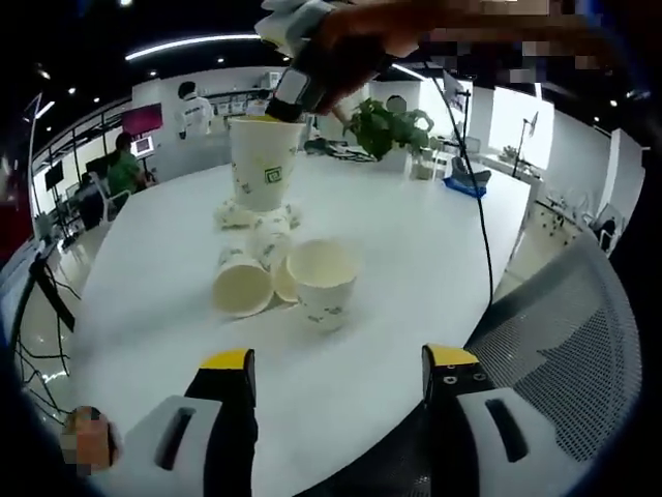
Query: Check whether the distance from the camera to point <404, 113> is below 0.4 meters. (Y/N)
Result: N
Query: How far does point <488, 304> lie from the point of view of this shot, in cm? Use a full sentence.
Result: Point <488, 304> lies at roughly 27.0 centimeters from the camera.
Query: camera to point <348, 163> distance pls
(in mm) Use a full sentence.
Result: The distance from the camera to point <348, 163> is 956 millimeters.
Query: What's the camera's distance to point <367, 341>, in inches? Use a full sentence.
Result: The camera is separated from point <367, 341> by 9.0 inches.
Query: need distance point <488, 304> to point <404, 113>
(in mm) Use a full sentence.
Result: Point <488, 304> and point <404, 113> sit about 761 millimeters from each other.
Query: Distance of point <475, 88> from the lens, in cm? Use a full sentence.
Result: Point <475, 88> has a depth from the camera of 360.5 centimeters.
